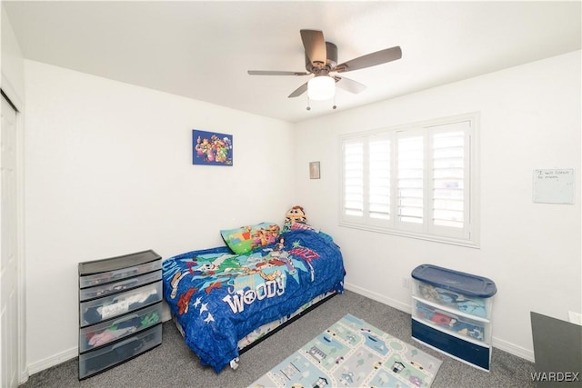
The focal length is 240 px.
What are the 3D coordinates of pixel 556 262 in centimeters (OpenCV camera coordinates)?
(205, 53, 185)

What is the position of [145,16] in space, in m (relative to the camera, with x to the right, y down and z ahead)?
(-0.84, -1.02, 1.39)

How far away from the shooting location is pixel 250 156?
3.34 m

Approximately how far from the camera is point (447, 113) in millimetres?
2336

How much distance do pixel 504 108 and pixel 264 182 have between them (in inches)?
107

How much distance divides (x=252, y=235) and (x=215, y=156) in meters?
1.08

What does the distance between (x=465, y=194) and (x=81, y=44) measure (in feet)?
10.8

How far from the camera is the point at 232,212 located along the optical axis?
3.14 m

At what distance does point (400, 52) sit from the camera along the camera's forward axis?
1.38 m

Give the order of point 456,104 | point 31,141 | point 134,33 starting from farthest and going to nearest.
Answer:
point 456,104 → point 31,141 → point 134,33

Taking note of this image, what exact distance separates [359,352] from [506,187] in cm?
188

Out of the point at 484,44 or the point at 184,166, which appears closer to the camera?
the point at 484,44

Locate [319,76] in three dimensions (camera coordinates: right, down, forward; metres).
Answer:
(0.19, -0.76, 1.56)

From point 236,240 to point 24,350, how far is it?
6.09ft

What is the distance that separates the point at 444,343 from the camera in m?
2.03

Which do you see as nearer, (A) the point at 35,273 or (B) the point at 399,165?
(A) the point at 35,273

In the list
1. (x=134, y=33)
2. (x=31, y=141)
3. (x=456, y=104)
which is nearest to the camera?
(x=134, y=33)

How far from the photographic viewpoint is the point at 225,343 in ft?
5.87

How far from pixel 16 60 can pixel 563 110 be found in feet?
12.8

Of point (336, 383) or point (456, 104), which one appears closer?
point (336, 383)

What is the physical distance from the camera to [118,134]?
7.32ft

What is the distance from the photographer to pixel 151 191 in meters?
2.44

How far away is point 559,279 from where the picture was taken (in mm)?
1842
